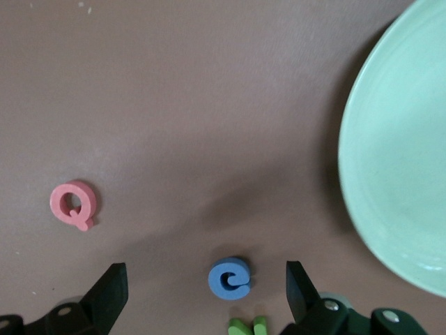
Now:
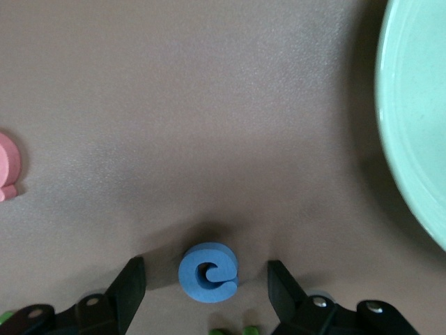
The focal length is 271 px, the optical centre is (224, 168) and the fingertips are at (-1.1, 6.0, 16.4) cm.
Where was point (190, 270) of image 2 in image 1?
[216, 277]
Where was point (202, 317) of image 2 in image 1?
[225, 309]
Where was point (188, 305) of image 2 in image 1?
[215, 301]
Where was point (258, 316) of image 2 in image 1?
[265, 309]
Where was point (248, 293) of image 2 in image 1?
[257, 292]
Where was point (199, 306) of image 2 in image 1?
[223, 302]
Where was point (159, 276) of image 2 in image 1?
[194, 281]
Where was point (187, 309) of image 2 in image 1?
[214, 304]
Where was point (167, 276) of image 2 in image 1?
[200, 281]
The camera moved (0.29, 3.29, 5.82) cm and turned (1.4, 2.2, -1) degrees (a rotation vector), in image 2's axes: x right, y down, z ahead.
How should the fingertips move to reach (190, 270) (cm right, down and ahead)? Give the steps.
Match in image 1: (216, 277)
Lens distortion: small
With the camera's turn undone = (216, 277) rotated by (-1.4, -2.2, 1) degrees = (203, 285)
Disparity in y = 285 - 270 = 15 px
Pixels from centre = 285 - 168 = 117 px
Depth = (focal length × move down - pixels from centre × move ahead) / disparity = (271 × 3.29 - 117 × 5.82) / 15 = (891.59 - 680.94) / 15 = 210.65 / 15 = 14.0 cm
Right of the camera = (x - centre x) × depth / focal length = (190 - 224) × 14.0 / 271 = -1.8 cm
Down from the camera = (y - centre y) × depth / focal length = (270 - 168) × 14.0 / 271 = 5.3 cm
From the fingertips = (right, down, depth) - fingertips = (-1.8, 5.3, 14.0) - (-1.1, 6.0, 16.4) = (-0.7, -0.7, -2.4) cm
Between the fingers? yes
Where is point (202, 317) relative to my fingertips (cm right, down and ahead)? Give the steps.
Match in image 1: (225, 309)
Lens distortion: small
With the camera's turn undone = (225, 309) rotated by (-1.4, -2.2, 1) degrees = (212, 318)
Disparity in x = 212 - 202 = 10 px
Pixels from centre = 212 - 224 = -12 px
Depth = (focal length × move right - pixels from centre × move ahead) / disparity = (271 × 0.29 - (-12) × 5.82) / 10 = (78.59 - (-69.84)) / 10 = 148.43 / 10 = 14.8 cm
Right of the camera = (x - centre x) × depth / focal length = (202 - 224) × 14.8 / 271 = -1.2 cm
Down from the camera = (y - centre y) × depth / focal length = (317 - 168) × 14.8 / 271 = 8.1 cm
From the fingertips = (right, down, depth) - fingertips = (-1.2, 8.1, 14.8) - (-1.1, 6.0, 16.4) = (-0.1, 2.1, -1.6) cm
Between the fingers? no
